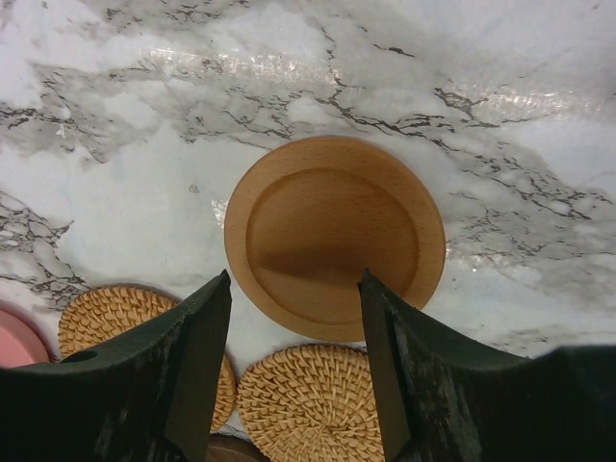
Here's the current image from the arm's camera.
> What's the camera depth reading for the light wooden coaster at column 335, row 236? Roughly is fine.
6 inches.
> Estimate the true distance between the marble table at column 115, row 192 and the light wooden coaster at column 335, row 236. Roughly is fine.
4 inches.
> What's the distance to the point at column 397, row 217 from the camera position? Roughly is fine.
6 inches.
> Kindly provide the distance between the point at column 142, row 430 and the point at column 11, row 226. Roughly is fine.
7 inches.
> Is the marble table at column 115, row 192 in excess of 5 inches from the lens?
Yes.
